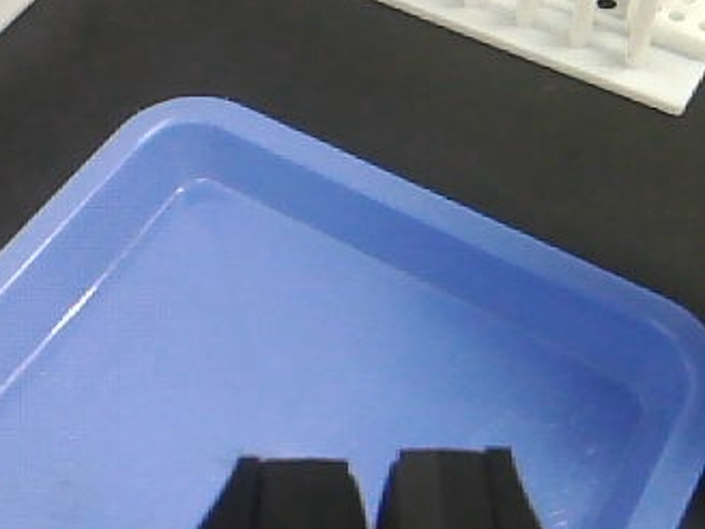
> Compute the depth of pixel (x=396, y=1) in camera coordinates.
Somewhere near 509 mm.
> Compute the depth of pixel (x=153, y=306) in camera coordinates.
Somewhere near 424 mm.
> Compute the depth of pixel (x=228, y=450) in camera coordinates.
Somewhere near 390 mm.
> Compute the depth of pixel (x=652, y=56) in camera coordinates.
Somewhere near 479 mm.
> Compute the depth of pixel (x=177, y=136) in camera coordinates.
Somewhere near 440 mm.
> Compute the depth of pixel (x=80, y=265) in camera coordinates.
Somewhere near 422 mm.
